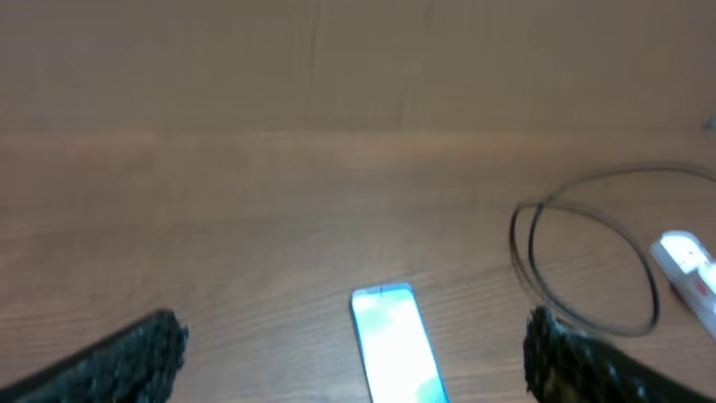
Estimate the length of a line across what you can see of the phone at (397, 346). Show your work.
Real span ≈ 7.4 cm
Edge pixels: (362, 355), (427, 340)
Span in pixels = √((427 − 362)² + (355 − 340)²) = 67 px
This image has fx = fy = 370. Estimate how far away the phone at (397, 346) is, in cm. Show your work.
Depth = focal length × real span ÷ span in pixels = 370 × 7.4 ÷ 67 = 40.9 cm
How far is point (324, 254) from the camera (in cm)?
45.4
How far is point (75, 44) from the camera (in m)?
0.428
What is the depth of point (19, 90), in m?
0.461
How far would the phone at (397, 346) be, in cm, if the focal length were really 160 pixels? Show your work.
Depth = focal length × real span ÷ span in pixels = 160 × 7.4 ÷ 67 = 17.7 cm
